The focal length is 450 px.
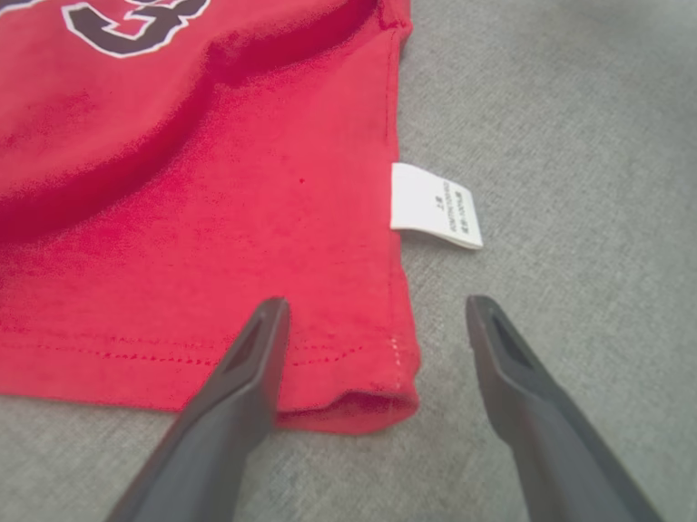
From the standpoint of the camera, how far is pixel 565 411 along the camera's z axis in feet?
0.22

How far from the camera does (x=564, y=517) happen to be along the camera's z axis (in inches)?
2.12

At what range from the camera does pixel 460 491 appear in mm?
107

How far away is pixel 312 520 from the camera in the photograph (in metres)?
0.10

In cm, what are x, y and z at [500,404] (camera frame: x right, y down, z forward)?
(2.7, 2.6, 7.7)

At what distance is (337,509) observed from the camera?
10.5 centimetres

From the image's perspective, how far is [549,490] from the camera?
0.06 metres

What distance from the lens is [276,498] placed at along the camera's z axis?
0.348 feet

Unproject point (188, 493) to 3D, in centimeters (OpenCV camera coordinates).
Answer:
(-2.2, 3.2, 6.1)

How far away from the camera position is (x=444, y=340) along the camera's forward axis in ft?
0.40

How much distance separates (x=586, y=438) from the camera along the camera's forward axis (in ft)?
0.20

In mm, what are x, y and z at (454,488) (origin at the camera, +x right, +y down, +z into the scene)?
(26, 57, 107)
